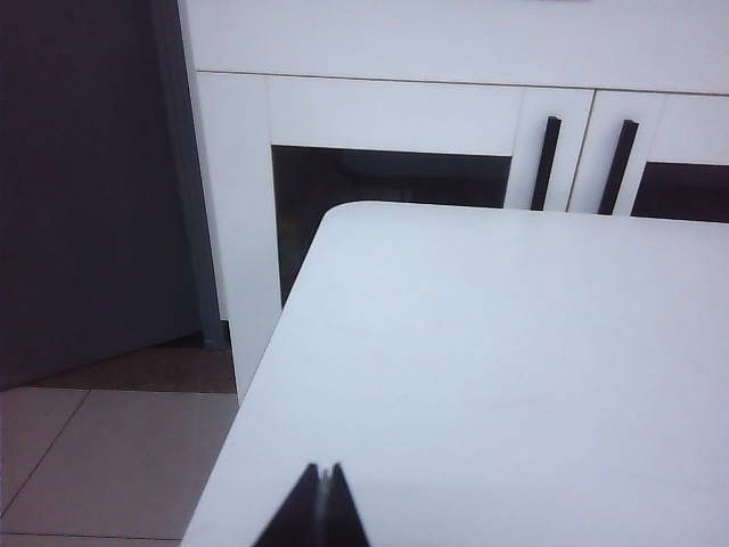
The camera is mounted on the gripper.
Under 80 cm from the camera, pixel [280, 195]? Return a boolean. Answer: True
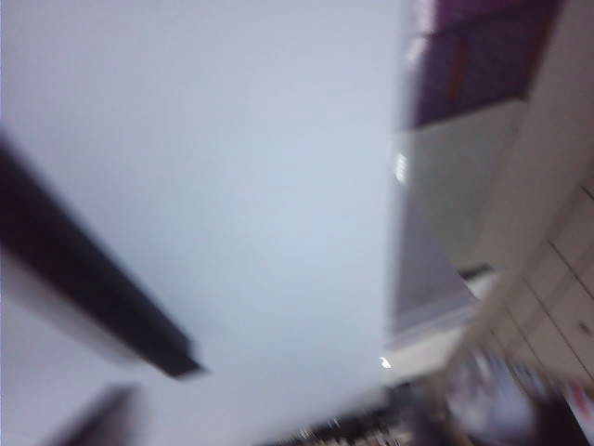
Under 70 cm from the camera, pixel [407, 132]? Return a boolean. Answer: False
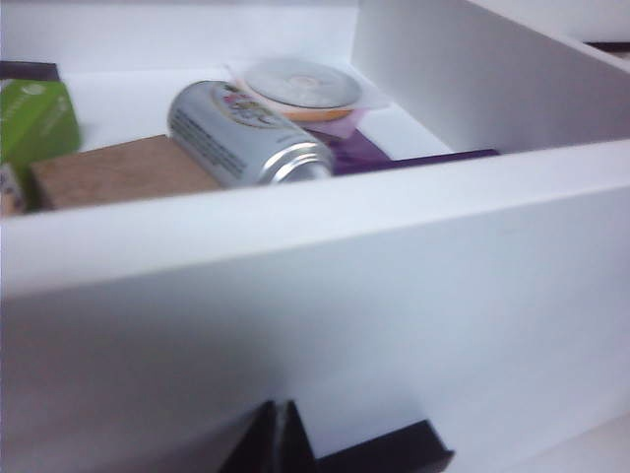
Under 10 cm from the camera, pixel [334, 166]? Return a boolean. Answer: False
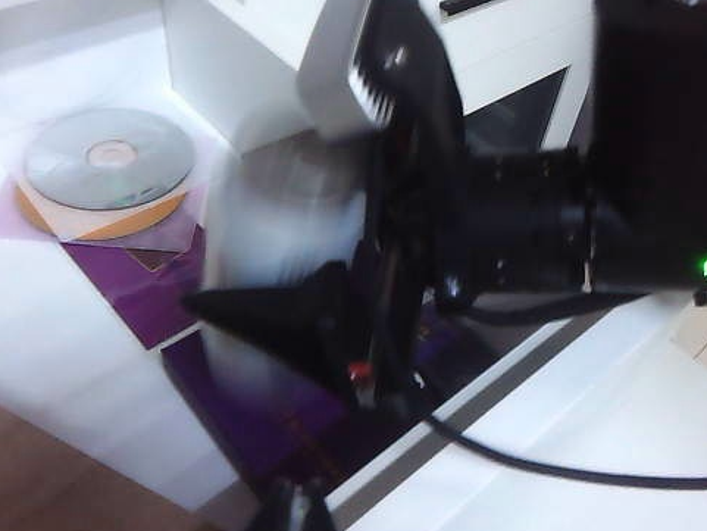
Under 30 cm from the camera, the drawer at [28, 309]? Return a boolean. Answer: False
